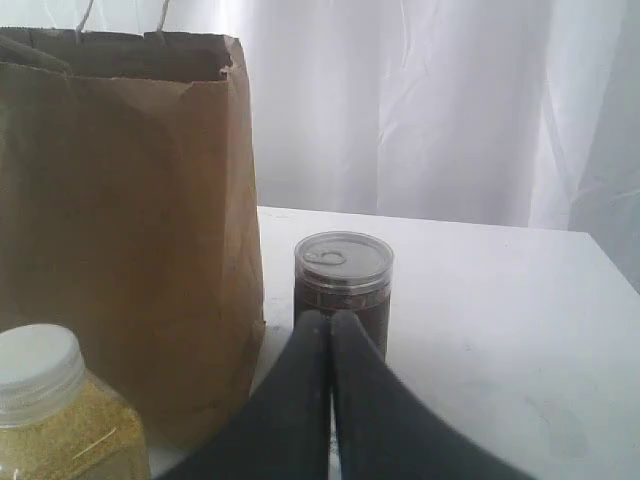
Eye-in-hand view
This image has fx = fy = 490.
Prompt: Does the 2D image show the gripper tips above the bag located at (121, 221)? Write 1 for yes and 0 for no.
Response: 0.

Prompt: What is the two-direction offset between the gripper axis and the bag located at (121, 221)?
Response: You'd move 10.5 cm left and 2.0 cm down.

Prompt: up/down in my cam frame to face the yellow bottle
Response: Direction: down.

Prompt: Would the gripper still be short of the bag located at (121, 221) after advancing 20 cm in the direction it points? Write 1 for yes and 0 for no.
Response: 0

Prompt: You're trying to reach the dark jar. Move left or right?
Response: That's right.

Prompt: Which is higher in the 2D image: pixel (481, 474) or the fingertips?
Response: In the 2D image, the fingertips appear higher than pixel (481, 474).

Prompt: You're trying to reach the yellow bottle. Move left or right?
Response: Left for the yellow bottle.

